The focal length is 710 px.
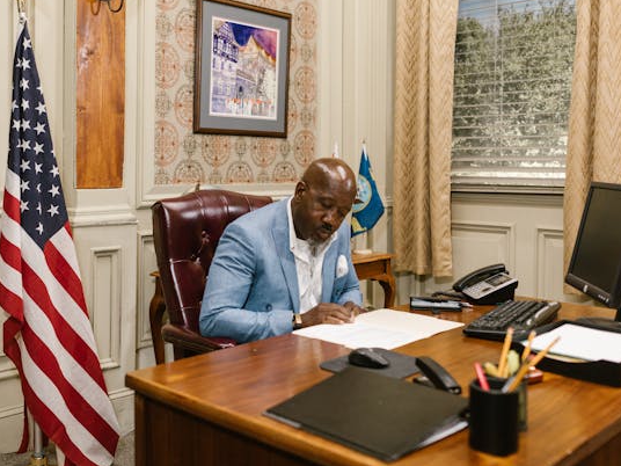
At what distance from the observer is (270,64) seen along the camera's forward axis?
383 centimetres

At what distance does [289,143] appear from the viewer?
4.00m

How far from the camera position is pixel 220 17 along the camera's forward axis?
355 centimetres

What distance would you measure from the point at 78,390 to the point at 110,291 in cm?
57

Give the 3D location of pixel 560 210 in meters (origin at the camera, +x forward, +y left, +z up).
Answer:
(3.78, -1.33, 0.12)

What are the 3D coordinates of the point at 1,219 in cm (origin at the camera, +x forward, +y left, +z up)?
(257, 113, 5)

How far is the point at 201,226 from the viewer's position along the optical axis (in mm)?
2550

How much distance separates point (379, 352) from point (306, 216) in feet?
2.36

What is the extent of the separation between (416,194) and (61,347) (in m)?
2.29

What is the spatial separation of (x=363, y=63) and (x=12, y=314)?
257 centimetres

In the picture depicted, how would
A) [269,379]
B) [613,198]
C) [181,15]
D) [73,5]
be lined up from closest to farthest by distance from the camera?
[269,379]
[613,198]
[73,5]
[181,15]

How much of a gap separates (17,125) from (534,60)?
274 centimetres

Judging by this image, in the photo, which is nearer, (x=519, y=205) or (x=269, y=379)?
(x=269, y=379)

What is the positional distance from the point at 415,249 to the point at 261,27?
5.16ft

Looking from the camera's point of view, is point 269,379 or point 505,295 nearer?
point 269,379

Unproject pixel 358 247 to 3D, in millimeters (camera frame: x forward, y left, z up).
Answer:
(4256, -288, -86)

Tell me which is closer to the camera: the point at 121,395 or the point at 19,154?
the point at 19,154

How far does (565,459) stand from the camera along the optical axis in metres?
1.08

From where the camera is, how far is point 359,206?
392cm

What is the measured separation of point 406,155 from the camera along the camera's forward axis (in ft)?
14.0

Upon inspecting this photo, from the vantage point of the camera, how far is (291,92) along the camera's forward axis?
3.99m

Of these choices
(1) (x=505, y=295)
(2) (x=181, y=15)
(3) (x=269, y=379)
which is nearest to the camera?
(3) (x=269, y=379)

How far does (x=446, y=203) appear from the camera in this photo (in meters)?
4.07
